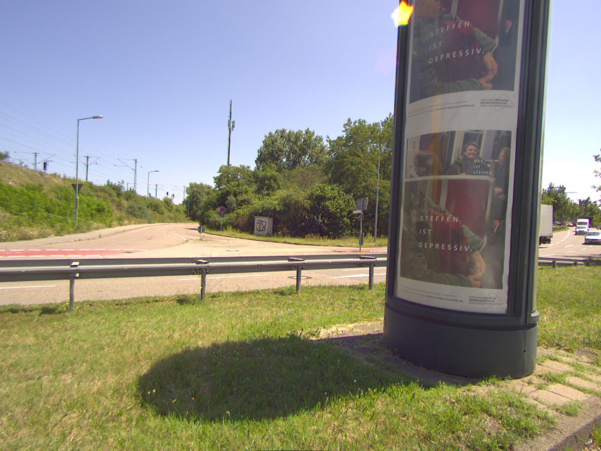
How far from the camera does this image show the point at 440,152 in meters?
3.50

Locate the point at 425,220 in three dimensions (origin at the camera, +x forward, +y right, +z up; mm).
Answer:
(3589, 1200, 46)

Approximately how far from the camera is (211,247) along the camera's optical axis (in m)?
22.5

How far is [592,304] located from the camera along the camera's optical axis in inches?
281

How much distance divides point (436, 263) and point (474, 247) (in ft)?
1.16

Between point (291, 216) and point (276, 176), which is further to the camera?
point (276, 176)

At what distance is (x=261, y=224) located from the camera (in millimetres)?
39952

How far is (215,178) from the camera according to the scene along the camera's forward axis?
2348 inches

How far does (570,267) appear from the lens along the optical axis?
14291 mm

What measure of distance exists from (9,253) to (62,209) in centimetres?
1915

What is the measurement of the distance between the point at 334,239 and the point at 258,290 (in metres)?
27.4

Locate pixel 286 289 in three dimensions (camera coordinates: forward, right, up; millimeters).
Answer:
(7745, -290, -1289)

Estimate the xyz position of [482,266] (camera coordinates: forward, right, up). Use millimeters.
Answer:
(3417, 1661, -361)

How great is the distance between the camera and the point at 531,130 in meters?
3.46

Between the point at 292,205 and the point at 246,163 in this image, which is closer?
the point at 292,205

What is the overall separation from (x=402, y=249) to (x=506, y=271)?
0.96 meters

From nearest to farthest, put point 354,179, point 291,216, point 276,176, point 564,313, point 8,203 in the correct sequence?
1. point 564,313
2. point 8,203
3. point 291,216
4. point 354,179
5. point 276,176

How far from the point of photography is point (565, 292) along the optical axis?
881 cm

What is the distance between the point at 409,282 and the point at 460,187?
39.8 inches

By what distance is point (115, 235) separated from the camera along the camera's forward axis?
91.9ft

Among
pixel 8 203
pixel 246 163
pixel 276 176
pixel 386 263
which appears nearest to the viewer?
pixel 386 263

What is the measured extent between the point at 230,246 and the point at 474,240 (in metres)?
21.2

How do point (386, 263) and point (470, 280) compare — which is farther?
point (386, 263)
